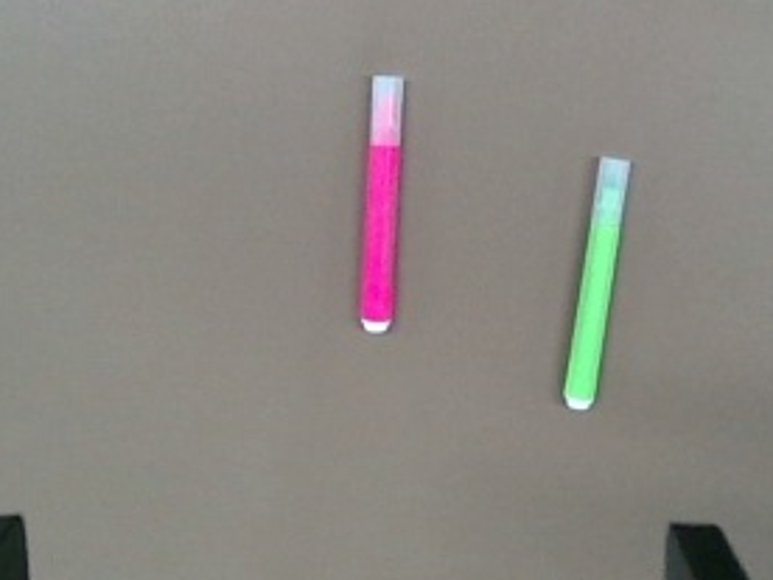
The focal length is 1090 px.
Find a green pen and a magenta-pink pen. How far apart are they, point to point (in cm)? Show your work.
Green pen: pixel (611, 172), depth ≈ 55.5 cm
Magenta-pink pen: pixel (387, 88), depth ≈ 55.7 cm
Gap in the image plane ≈ 12.2 cm
Depth gap = 55.7 - 55.5 = 0.2 cm
Distance = √(gap in the image plane² + depth gap²) = √(12.2² + 0.2²) = 12.2 cm
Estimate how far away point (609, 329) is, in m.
0.567
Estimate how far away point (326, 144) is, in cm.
56.3
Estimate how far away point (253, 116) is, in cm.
56.2
